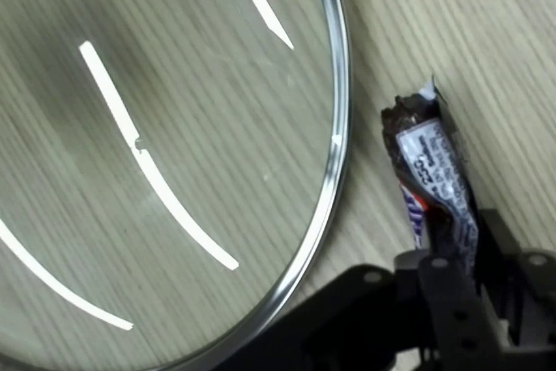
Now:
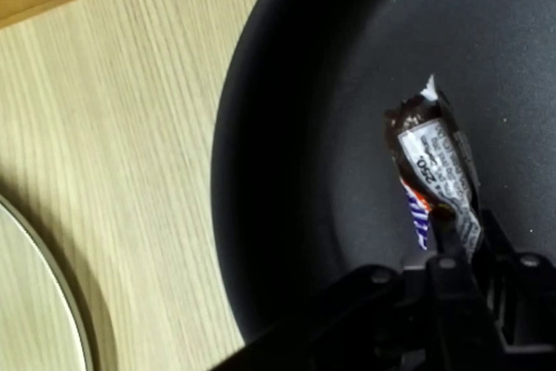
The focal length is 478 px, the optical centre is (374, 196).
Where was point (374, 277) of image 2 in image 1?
on the gripper
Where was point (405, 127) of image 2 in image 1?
moved
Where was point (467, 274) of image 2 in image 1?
on the gripper
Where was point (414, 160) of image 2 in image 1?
moved
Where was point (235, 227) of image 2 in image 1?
out of view
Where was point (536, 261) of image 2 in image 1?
on the gripper
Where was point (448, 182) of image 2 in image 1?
moved
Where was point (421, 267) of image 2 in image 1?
on the gripper
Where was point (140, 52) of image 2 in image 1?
out of view
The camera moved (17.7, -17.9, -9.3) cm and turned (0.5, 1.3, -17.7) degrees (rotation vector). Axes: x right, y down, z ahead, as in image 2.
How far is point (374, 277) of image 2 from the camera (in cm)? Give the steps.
Same point in image 1: it moves with the camera, so can't triangulate
Estimated depth ≈ 11.9 cm
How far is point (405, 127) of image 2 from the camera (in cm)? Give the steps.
Same point in image 1: it moved, so can't triangulate
Estimated depth ≈ 15.6 cm
